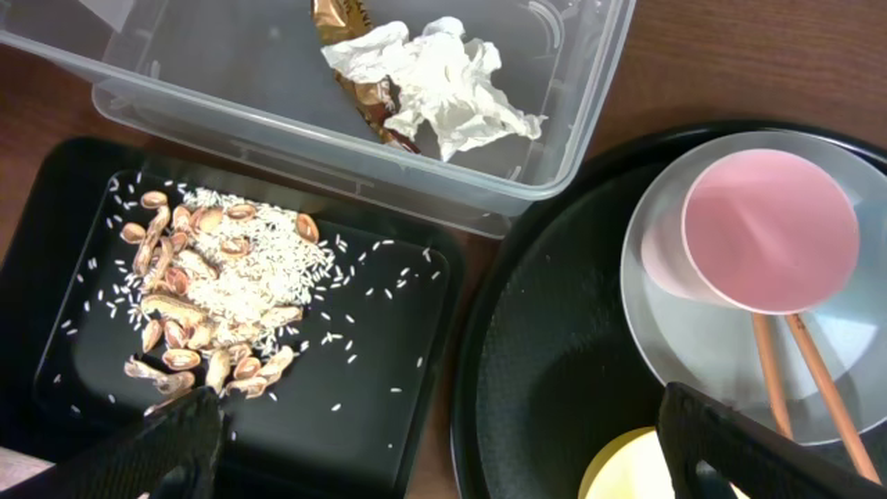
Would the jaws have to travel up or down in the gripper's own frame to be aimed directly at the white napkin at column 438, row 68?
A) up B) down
A
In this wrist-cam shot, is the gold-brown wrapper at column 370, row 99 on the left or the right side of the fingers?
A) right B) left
B
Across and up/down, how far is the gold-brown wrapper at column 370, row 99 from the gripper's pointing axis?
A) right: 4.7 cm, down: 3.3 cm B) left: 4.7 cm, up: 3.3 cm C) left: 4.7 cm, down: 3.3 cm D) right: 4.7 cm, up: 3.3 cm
B
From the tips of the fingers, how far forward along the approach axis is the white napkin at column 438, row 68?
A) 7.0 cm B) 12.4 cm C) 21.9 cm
C
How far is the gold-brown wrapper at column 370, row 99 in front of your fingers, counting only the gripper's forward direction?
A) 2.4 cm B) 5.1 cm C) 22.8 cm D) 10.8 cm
C
